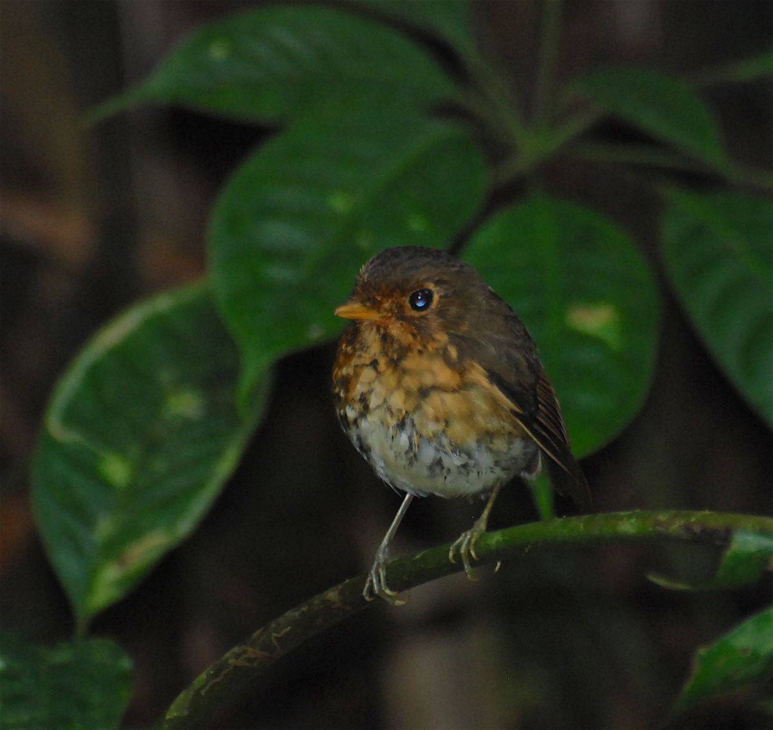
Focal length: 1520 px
Of the pair pixel <520, 259> and the bird at <444, 391>, the one farther out is pixel <520, 259>.
The z-distance from the camera to the large green leaf at <136, 444> is 47.0 cm.
In this image, the depth of the green leaf at <286, 65> is roughly 52.5 cm.
Given pixel <15, 172> and pixel <163, 465>, the farther one from the lens is pixel <15, 172>.
Relative to the camera, pixel <188, 234> sits at a depth of 63.8 cm.
The segment joining the bird at <444, 391> and pixel <520, 259> has a length of 9.4 cm.
Going straight from pixel <15, 172> to the large green leaf at <136, 444> covers 24.7 cm.
